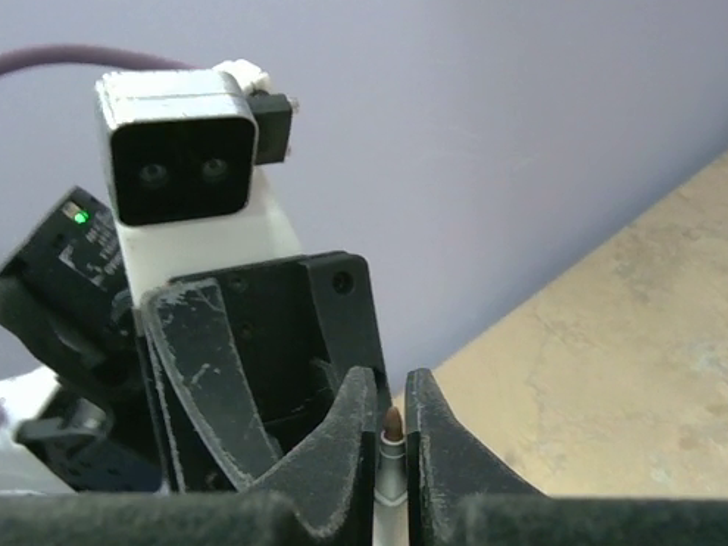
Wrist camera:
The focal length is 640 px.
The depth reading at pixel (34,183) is 0.601 metres.
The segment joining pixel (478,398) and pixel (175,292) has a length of 0.523 metres.
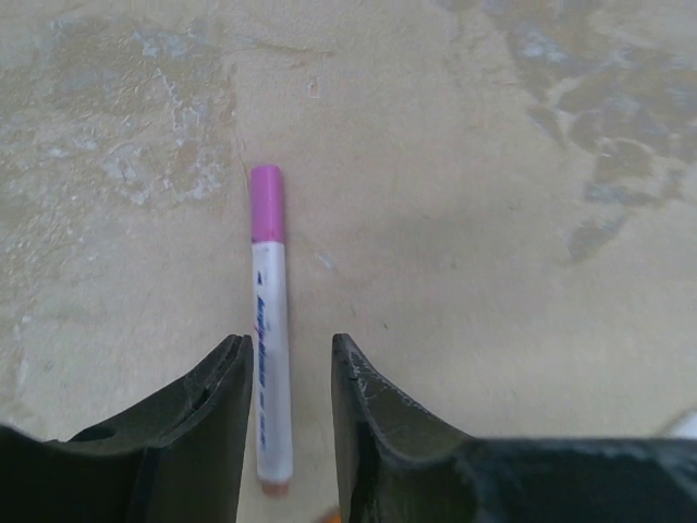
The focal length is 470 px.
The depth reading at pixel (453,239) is 0.199 metres.
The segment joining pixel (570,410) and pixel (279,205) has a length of 0.145 metres.
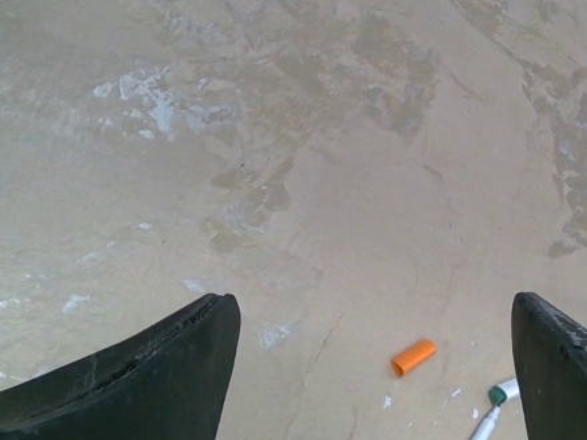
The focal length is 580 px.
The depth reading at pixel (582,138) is 0.471 metres.
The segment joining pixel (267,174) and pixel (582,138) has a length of 0.292 metres.
